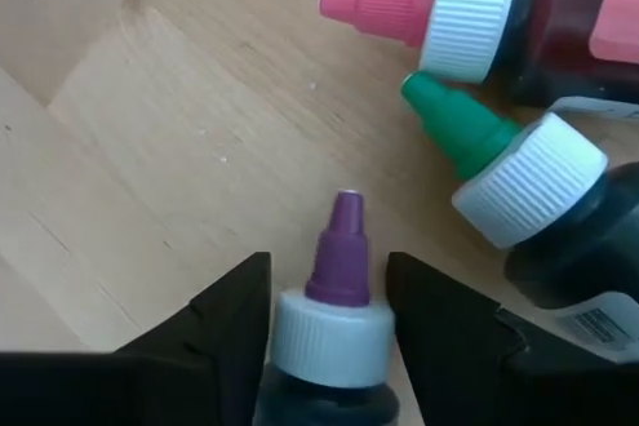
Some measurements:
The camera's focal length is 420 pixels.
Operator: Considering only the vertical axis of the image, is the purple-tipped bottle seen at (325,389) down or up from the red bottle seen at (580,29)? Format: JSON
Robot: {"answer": "down"}
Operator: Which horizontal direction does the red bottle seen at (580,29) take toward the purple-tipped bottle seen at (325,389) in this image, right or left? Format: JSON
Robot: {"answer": "left"}
